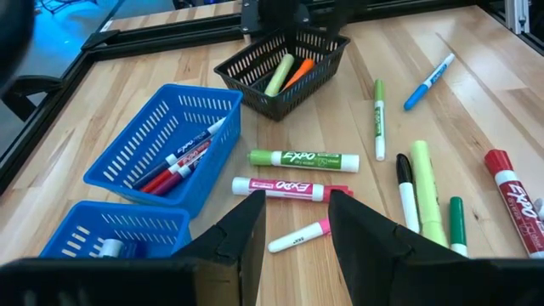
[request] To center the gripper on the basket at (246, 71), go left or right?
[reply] left
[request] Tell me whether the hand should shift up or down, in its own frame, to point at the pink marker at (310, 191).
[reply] down
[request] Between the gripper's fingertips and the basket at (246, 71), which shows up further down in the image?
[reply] the gripper's fingertips
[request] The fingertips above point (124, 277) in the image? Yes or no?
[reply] yes
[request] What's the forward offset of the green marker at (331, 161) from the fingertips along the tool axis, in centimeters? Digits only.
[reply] 17
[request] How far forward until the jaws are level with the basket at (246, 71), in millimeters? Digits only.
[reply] 315
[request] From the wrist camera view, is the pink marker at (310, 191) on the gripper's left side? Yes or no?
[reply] no
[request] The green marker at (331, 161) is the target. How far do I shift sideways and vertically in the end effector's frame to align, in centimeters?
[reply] 5 right, then 5 down
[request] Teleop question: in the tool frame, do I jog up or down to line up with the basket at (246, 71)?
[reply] up
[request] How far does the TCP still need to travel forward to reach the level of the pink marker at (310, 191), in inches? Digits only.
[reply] 6
